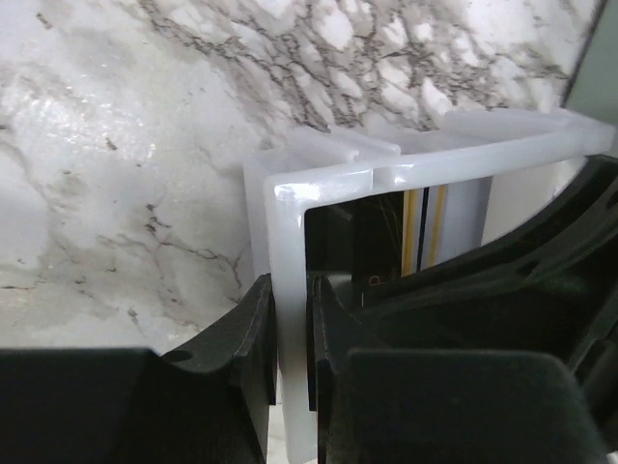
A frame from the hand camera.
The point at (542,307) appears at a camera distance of 13 centimetres.
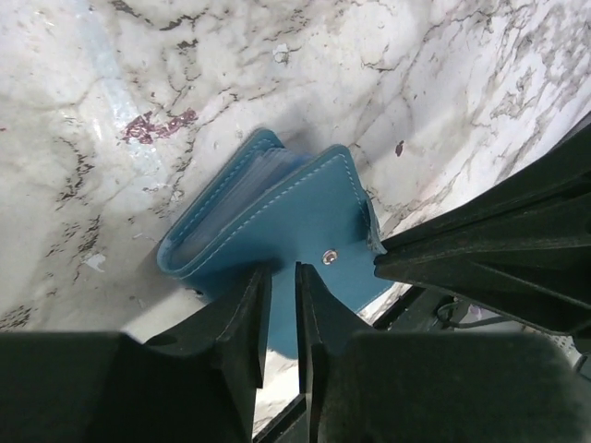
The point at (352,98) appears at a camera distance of 17 centimetres.
